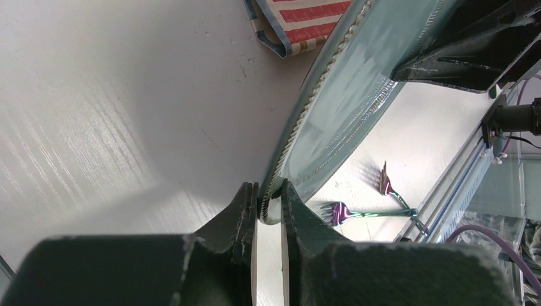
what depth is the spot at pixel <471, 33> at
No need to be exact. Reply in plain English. I'd say 0.21 m.
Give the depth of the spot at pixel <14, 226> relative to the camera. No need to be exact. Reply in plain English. About 0.13 m from the camera.
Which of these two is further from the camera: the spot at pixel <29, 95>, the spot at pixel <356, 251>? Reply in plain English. That would be the spot at pixel <29, 95>.
